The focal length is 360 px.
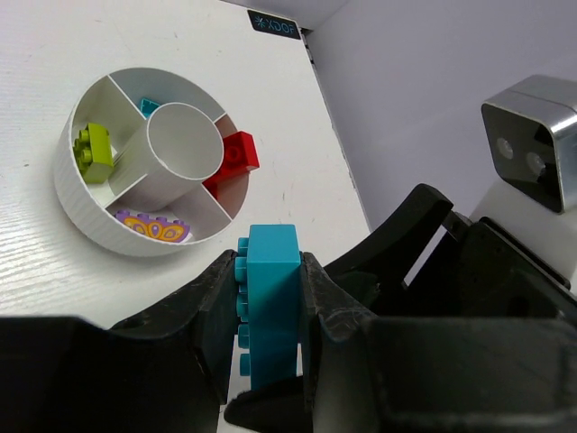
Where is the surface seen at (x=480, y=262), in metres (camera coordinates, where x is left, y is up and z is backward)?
(-0.082, -0.017, -0.145)

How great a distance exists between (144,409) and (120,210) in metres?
0.255

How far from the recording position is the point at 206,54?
1.484 ft

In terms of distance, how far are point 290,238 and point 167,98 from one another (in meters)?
0.244

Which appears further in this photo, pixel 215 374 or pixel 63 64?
pixel 63 64

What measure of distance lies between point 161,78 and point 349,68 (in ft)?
1.372

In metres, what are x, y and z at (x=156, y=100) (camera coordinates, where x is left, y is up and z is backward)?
(0.116, 0.110, -0.325)

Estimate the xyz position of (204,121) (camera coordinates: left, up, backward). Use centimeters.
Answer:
(6.2, 7.8, -28.1)

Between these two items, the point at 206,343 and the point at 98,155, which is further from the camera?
the point at 98,155

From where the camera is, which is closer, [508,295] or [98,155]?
[508,295]

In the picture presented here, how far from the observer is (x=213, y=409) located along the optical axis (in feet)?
0.291

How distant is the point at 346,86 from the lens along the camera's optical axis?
63.2 centimetres

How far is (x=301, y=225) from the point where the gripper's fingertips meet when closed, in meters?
0.346

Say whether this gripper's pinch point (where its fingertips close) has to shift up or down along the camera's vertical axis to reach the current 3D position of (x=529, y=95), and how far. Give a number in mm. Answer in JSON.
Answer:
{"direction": "up", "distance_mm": 63}

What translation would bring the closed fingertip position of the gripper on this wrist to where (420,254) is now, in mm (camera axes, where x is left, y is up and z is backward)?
(-73, 0, -22)

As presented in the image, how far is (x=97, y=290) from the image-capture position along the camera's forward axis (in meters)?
0.307

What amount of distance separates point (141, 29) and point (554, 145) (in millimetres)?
422

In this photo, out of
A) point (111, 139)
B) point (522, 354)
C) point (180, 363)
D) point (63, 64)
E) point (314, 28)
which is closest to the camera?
point (522, 354)

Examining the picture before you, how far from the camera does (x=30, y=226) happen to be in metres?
0.285

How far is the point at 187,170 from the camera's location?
0.298 m

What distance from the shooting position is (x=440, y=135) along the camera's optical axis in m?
0.542

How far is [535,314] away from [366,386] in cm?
9.6

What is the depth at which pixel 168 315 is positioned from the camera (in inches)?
3.15

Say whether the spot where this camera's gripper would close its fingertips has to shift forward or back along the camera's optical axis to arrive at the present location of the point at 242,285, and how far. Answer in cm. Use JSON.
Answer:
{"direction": "back", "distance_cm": 1.8}

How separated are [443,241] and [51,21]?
1.295 ft

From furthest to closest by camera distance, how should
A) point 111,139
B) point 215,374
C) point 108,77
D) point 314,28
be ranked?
1. point 314,28
2. point 111,139
3. point 108,77
4. point 215,374

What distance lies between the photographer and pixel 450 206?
0.161m
